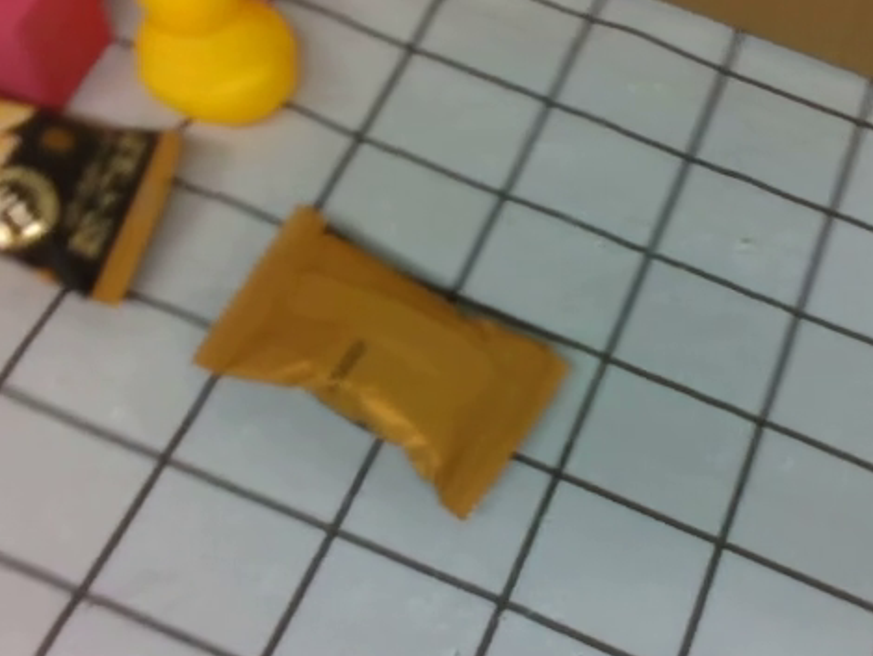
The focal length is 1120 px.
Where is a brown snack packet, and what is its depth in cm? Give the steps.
Location: (325, 322)
Endpoints: (247, 282), (519, 441)
Apparent size = sqrt((519 - 247)**2 + (441 - 282)**2) = 315 px
Actual size ~ 8.7 cm
Distance from the camera = focal length * actual size / apparent size = 1120 * 8.7 / 315 = 30.9 cm
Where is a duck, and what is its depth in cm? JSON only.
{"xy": [218, 52], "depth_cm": 32.9}
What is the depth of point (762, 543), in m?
0.310
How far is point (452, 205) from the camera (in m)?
0.344
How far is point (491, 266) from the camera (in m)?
0.337
